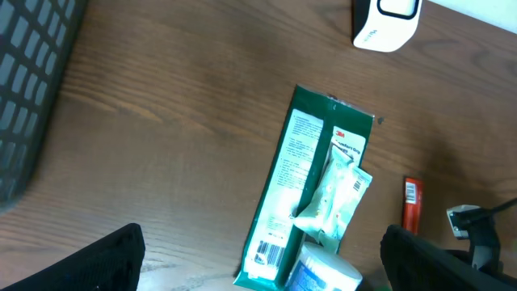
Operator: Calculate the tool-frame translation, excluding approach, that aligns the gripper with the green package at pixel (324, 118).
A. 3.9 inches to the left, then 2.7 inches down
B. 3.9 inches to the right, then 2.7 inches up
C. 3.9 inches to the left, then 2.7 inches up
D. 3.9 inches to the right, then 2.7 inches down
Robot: D
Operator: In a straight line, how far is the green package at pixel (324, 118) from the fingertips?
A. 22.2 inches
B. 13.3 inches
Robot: B
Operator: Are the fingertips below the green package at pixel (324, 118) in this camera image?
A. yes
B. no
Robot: A
